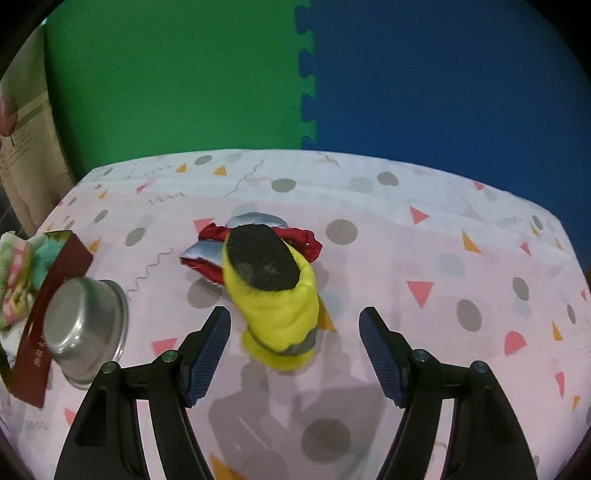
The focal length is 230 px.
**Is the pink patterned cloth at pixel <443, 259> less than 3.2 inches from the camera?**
no

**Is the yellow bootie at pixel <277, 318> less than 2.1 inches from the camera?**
no

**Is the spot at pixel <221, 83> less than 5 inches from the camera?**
no

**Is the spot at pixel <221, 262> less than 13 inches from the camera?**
yes

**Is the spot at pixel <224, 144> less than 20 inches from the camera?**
yes

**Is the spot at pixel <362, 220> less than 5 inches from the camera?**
no

